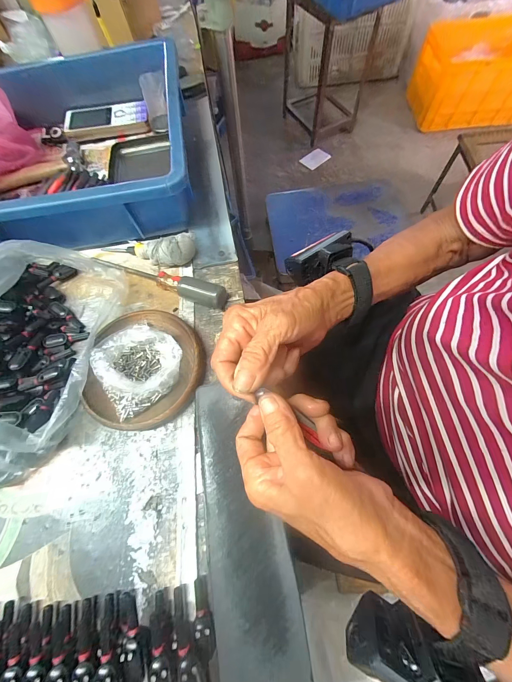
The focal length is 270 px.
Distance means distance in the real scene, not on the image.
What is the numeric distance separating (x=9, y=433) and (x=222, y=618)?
0.679ft

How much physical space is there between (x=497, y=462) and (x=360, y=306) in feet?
0.51

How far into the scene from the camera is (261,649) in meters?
0.18

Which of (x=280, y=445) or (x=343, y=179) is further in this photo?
(x=343, y=179)

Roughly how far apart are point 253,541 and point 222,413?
9.7 cm

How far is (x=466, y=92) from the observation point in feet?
3.92

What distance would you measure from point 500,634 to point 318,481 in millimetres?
107

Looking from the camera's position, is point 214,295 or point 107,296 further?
point 107,296

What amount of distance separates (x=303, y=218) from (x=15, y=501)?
1075 millimetres

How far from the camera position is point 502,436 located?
189 mm

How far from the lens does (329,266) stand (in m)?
0.26

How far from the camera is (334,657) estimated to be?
300 mm

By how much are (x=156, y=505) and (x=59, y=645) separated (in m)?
0.09

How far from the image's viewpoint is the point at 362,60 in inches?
58.03

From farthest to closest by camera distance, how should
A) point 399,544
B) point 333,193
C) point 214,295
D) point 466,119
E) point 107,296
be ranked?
point 466,119, point 333,193, point 107,296, point 214,295, point 399,544

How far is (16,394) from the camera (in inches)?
9.99

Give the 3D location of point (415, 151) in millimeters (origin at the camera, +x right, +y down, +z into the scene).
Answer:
(736, -876, 1251)

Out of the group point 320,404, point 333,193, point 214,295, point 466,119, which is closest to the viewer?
point 320,404

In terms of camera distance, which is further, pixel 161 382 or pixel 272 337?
pixel 161 382

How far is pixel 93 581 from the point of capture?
0.681ft

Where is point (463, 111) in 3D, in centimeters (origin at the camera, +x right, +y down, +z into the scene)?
(94.8, -105.2, 123.9)

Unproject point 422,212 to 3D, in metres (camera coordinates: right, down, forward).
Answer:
(0.682, -0.527, 1.111)

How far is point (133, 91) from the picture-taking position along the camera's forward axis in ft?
1.34
